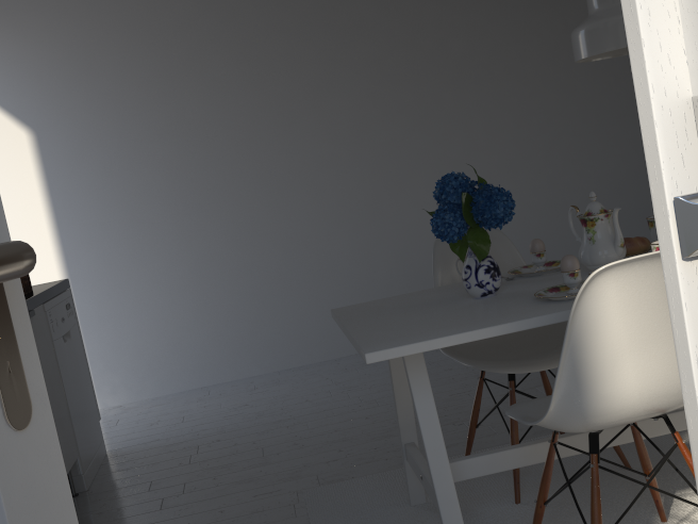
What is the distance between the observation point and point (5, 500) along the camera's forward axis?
2.57ft

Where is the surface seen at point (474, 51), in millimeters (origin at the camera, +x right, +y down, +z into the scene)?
(729, -1226, 5547)

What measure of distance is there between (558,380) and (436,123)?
3.71 meters

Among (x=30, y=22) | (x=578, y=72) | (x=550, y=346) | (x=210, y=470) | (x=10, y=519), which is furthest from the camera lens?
(x=578, y=72)

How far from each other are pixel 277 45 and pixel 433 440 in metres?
3.52

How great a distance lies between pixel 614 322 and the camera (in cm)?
197

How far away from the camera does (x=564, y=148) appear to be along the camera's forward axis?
5653 millimetres

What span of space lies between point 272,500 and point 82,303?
8.27ft

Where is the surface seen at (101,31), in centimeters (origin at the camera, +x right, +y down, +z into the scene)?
(-139, -129, 529)

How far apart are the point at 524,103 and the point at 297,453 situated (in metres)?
2.77

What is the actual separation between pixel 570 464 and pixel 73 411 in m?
2.04

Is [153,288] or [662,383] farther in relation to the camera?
[153,288]

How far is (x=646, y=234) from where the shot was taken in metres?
5.75

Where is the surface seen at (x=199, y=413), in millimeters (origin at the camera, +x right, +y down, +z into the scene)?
(-773, 784, 4846)

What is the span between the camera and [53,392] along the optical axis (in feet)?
11.9

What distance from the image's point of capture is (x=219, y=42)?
212 inches

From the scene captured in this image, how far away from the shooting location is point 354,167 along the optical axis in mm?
5516

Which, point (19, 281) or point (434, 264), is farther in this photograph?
point (434, 264)

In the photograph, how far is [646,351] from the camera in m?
2.00

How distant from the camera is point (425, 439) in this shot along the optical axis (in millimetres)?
2384

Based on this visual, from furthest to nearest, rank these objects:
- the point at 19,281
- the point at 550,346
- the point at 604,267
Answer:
the point at 550,346
the point at 604,267
the point at 19,281

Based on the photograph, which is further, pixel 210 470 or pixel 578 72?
pixel 578 72

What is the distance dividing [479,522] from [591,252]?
844 millimetres
